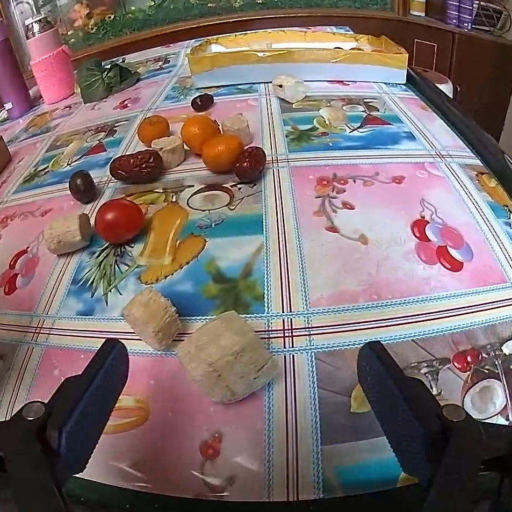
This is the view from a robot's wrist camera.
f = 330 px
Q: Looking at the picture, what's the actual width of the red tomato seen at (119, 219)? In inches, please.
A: 1.3 in
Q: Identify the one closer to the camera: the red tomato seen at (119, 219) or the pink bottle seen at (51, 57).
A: the red tomato
